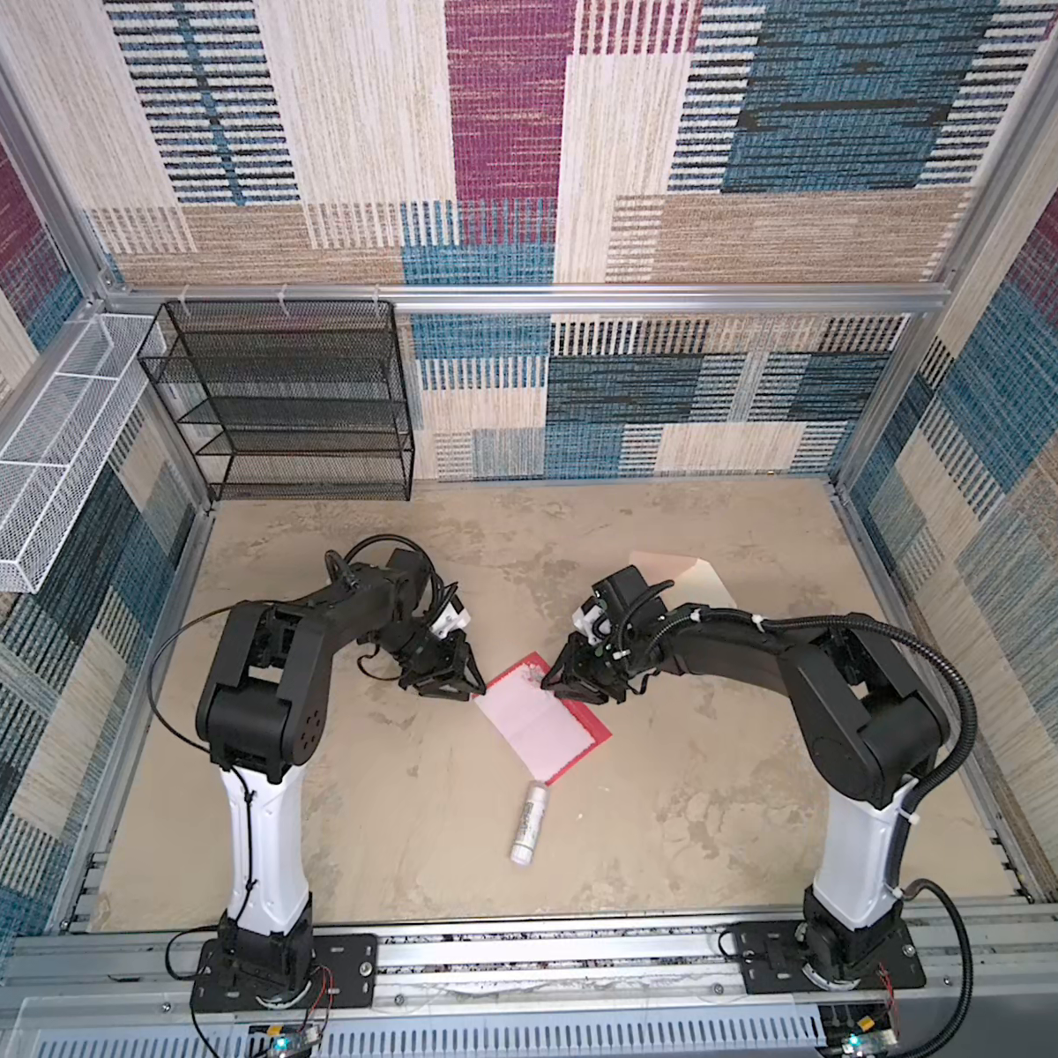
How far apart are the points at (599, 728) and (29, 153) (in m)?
1.005
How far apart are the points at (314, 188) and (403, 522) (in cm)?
52.4
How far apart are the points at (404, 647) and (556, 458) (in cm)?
52.9
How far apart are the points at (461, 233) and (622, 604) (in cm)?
54.0
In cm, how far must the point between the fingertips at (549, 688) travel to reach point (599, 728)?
8.8
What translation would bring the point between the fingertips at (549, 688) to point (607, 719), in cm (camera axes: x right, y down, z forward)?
7.7, 3.9, -2.5
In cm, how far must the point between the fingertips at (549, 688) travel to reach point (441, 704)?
15.6
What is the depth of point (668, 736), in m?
0.928
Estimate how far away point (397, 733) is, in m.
0.936
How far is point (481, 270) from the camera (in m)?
0.950
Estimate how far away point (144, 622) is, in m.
1.071
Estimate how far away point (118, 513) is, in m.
1.002
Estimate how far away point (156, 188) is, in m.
0.844
